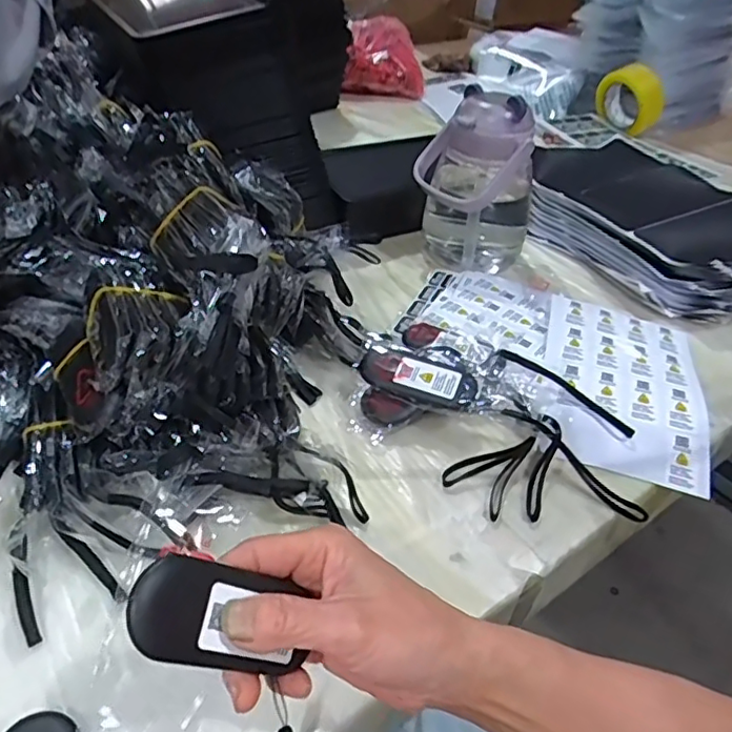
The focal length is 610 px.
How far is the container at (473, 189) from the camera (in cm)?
69.0
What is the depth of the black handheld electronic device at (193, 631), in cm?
25.8
